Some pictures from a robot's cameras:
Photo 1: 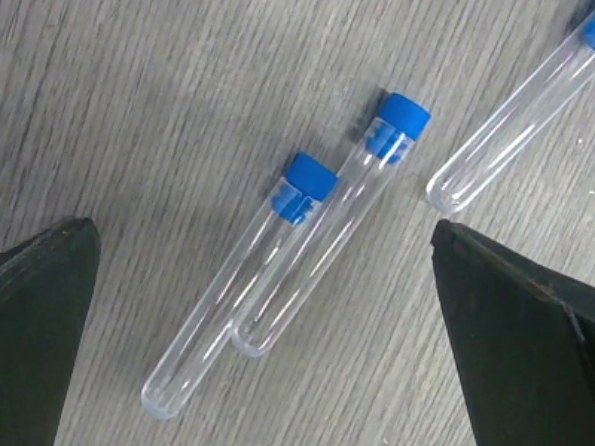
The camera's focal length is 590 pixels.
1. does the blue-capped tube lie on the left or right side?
Right.
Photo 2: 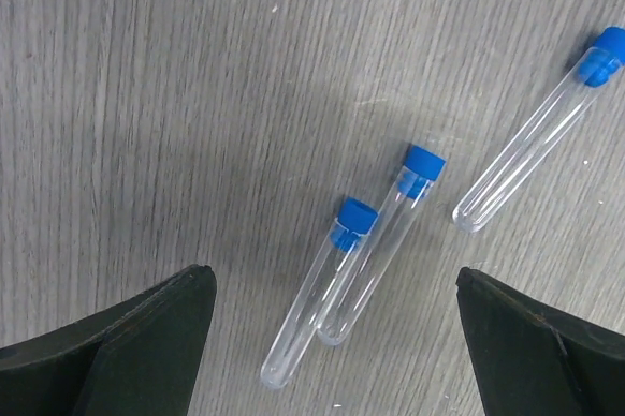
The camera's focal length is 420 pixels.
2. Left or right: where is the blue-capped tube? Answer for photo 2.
Right.
